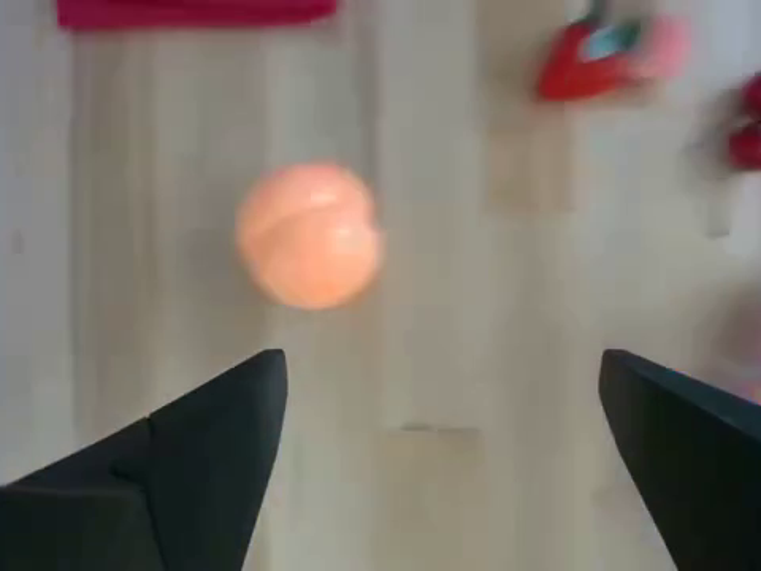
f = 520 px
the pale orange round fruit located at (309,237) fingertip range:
4.5 inches.
